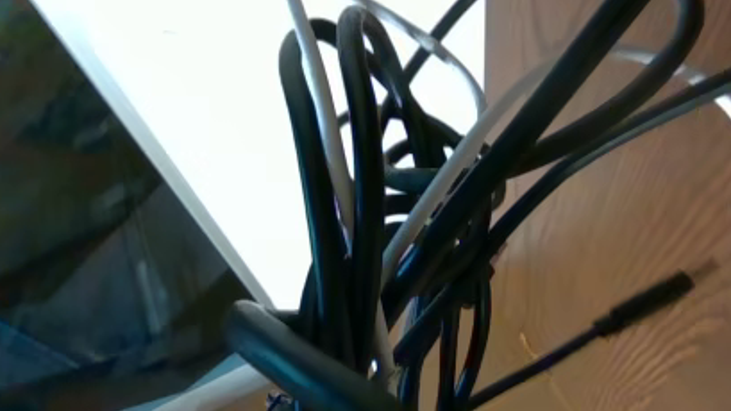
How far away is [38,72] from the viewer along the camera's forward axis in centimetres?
157.4

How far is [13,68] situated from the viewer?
1.60 m

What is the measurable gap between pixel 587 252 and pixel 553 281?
0.14 m

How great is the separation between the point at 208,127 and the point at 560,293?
49.2 cm

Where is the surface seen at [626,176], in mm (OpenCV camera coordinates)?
(219, -24, 510)

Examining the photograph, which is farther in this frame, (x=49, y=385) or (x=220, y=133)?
(x=49, y=385)

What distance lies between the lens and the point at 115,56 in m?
0.46

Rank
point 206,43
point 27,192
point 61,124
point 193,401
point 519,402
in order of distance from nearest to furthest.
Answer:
point 206,43 < point 519,402 < point 193,401 < point 27,192 < point 61,124

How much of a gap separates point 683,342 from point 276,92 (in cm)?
44.3

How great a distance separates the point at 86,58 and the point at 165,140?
0.368 feet

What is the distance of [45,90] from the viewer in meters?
1.53

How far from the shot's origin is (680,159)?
0.44 metres

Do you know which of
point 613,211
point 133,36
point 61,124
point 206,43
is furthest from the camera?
point 61,124

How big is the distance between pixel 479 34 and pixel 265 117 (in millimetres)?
244

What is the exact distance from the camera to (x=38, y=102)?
4.953ft

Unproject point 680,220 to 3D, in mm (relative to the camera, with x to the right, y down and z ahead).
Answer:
(243, 13, 469)

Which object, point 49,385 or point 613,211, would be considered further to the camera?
point 49,385

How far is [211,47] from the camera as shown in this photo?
1.632 feet

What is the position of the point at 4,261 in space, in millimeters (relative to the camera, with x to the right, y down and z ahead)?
(-816, 126, 1238)

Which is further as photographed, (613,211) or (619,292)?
(619,292)

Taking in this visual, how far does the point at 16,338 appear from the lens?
1128 millimetres

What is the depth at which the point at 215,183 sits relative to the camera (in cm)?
61.8

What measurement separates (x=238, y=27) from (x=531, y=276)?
1.782ft
